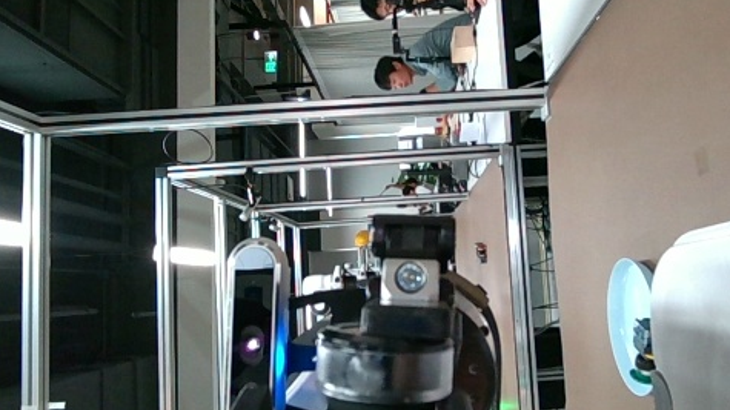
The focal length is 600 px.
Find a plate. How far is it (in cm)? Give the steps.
Pixel: (629, 287)
Edge pixels: (628, 389), (630, 260)
Span in pixels = √((630 - 628)² + (389 - 260)²) = 129 px
Physical span ≈ 17.8 cm
Distance = focal length × physical span / span in pixels = 600 × 17.8 / 129 = 82.8 cm
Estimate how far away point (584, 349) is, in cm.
114.0
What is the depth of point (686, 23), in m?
0.655
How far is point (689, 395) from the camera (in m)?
0.341
